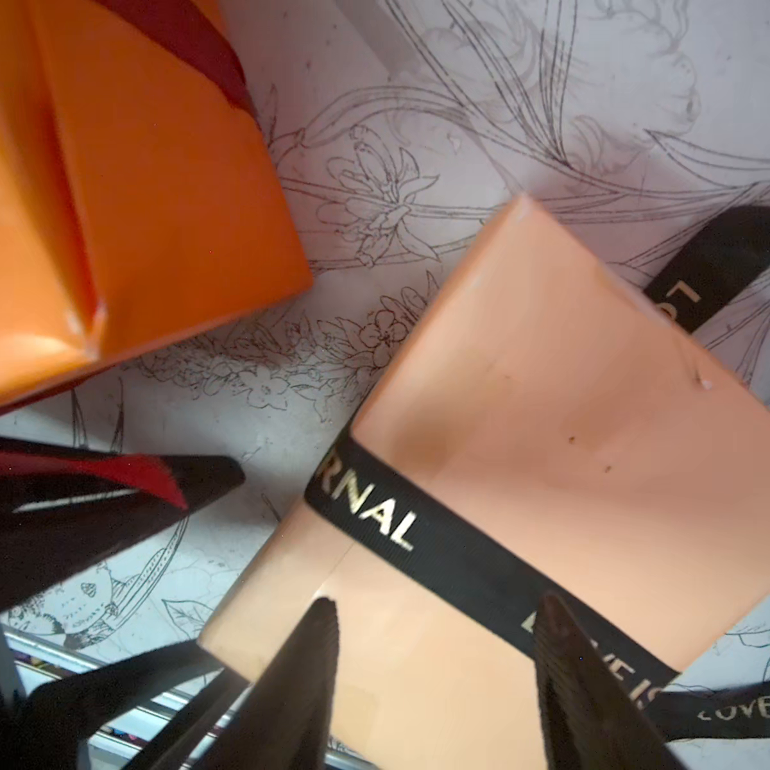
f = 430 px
The left/right gap between the gripper fingers and the orange box @ x=29, y=200 measures 5.9 cm left.
To bring the jaws onto the orange box @ x=29, y=200 vertically in the wrist view, the gripper should travel 8.1 cm up.
